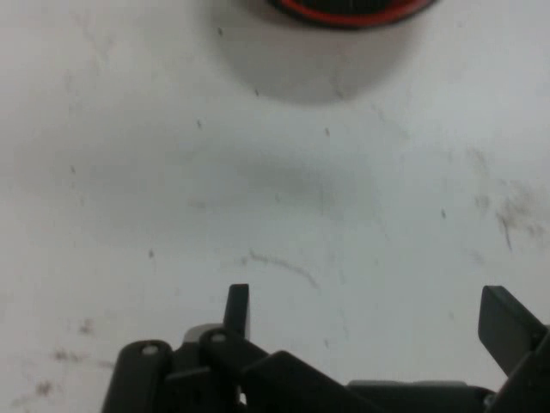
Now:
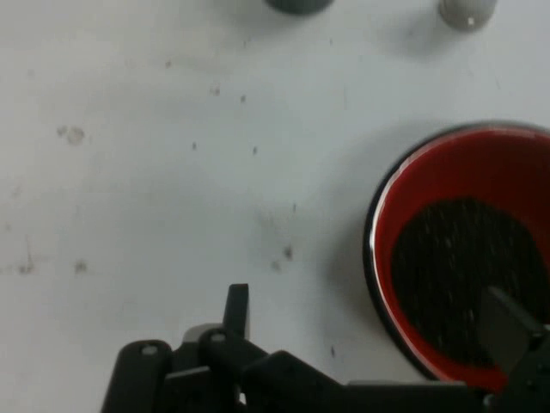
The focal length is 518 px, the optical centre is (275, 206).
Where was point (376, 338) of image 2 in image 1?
[255, 22]
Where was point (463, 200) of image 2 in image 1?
out of view
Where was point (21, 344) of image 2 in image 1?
out of view
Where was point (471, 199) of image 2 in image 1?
out of view
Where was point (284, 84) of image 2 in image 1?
out of view
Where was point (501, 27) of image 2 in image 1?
out of view
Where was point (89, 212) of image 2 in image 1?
out of view
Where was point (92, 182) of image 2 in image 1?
out of view
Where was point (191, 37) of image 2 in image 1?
out of view
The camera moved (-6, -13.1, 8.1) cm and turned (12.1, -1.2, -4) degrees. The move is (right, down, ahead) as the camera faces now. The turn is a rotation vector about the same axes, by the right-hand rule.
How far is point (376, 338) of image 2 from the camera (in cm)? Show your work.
Same point in image 1: (255, 22)
Lens distortion: small
Without the rotation = (255, 22) rotated by (-12.1, 1.2, 4) degrees = (275, 138)
Shift in y = 138 − 338 = -200 px
Pixels from centre = 138 − 206 = -68 px
Depth = (focal length × move down − pixels from centre × move ahead) / shift = (518 × (-13.1) − (-68) × 8.1) / (-200) = (-6785.8 − (-550.8)) / (-200) = -6235 / (-200) = 31.2 cm
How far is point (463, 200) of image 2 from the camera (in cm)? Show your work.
Same point in image 1: out of view, so can't triangulate
Depth ≈ 32.5 cm
